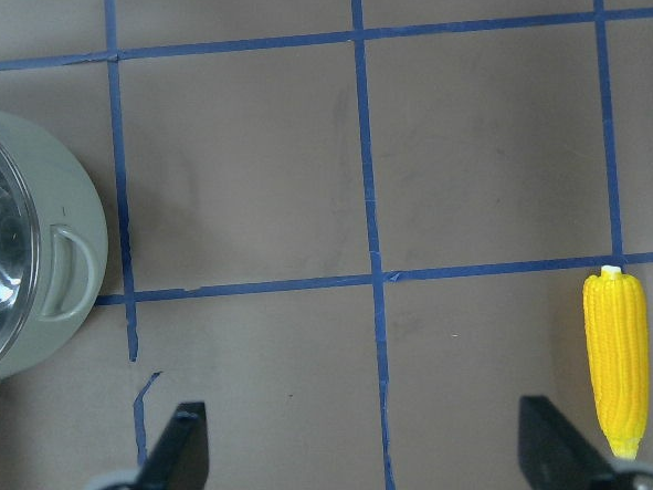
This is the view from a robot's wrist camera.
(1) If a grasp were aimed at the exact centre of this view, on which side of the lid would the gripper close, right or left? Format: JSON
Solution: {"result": "right"}
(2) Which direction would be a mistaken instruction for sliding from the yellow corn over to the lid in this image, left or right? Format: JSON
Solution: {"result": "right"}
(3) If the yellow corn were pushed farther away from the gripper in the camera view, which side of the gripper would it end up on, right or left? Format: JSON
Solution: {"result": "right"}
